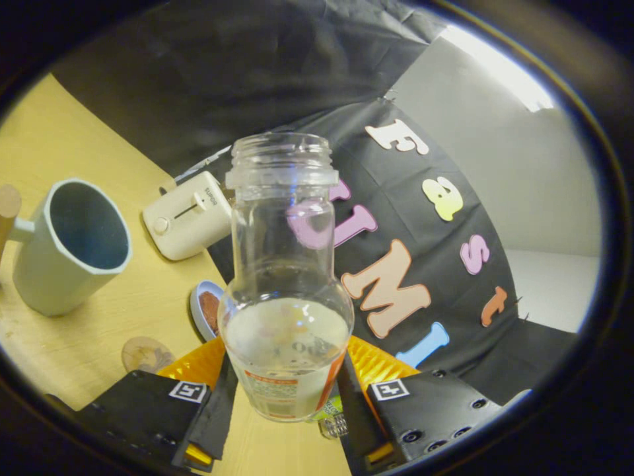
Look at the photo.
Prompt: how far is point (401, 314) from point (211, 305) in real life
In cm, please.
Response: Roughly 72.7 centimetres.

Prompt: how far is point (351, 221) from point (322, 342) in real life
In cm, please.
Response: Roughly 84.6 centimetres.

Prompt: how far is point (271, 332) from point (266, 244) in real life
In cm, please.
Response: Roughly 3.9 centimetres.

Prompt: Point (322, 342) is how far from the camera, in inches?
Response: Roughly 3.1 inches.

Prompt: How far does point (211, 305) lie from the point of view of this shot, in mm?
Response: Roughly 374 millimetres.

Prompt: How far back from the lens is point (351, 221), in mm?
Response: Roughly 902 millimetres.

